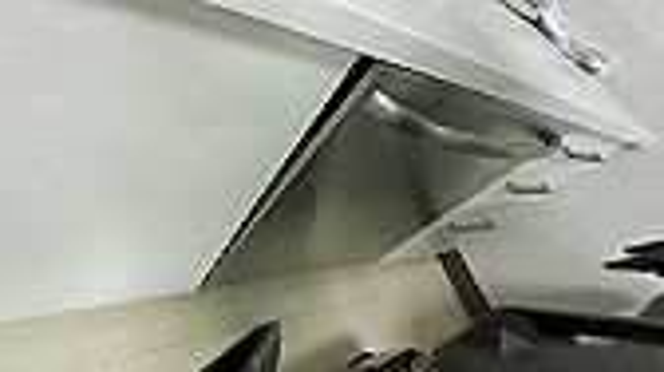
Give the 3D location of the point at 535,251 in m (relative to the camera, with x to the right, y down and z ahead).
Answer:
(0.745, 0.238, 1.313)

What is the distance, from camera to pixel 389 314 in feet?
4.218

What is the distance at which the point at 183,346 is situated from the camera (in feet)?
2.897

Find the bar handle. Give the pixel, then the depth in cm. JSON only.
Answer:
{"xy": [456, 132], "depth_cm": 49.5}

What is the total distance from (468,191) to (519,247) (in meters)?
0.592

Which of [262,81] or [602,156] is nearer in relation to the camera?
[262,81]

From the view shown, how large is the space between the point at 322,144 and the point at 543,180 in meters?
0.905

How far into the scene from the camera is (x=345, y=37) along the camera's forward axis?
344mm

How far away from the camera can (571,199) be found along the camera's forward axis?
1221mm

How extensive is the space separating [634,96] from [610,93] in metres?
0.062

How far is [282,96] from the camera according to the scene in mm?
417

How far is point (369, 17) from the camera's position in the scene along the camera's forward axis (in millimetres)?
333

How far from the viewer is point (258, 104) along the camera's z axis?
0.417 meters

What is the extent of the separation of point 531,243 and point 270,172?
1157 millimetres

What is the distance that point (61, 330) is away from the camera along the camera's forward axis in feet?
2.581

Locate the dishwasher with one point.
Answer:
(377, 187)

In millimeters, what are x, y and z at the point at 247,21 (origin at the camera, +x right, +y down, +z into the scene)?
(-75, -146, 319)

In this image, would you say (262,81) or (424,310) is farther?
(424,310)

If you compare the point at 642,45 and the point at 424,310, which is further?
the point at 424,310

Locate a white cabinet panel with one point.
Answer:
(128, 148)
